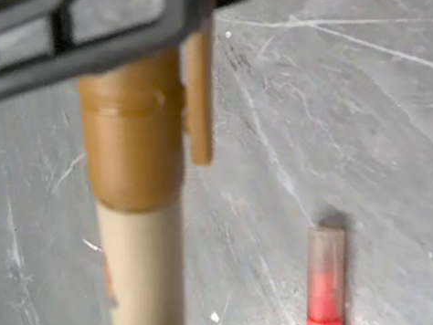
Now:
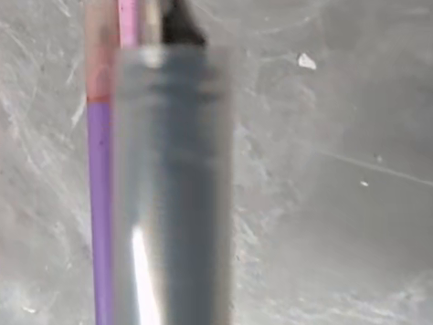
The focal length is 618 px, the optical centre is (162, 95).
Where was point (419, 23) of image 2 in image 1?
out of view
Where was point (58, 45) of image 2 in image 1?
out of view
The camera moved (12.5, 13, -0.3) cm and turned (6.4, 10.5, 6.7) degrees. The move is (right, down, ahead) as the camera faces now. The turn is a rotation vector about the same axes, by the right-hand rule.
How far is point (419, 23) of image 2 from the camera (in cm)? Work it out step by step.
In image 1: out of view, so can't triangulate
Depth ≈ 17.7 cm
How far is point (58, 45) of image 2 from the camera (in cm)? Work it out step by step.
In image 1: out of view, so can't triangulate
Depth ≈ 24.2 cm
